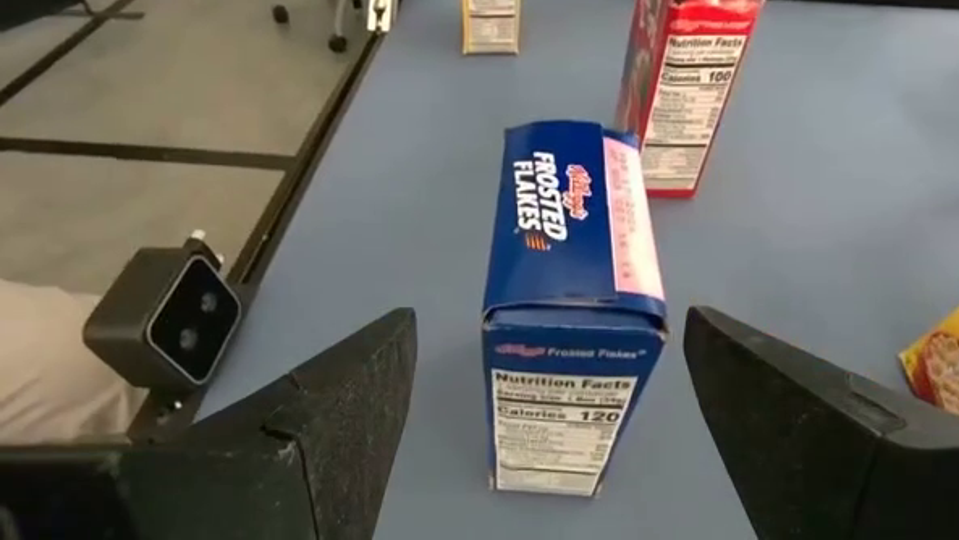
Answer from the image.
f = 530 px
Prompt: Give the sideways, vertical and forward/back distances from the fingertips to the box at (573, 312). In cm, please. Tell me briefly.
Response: Move 0 centimeters right, 0 centimeters up and 1 centimeter forward.

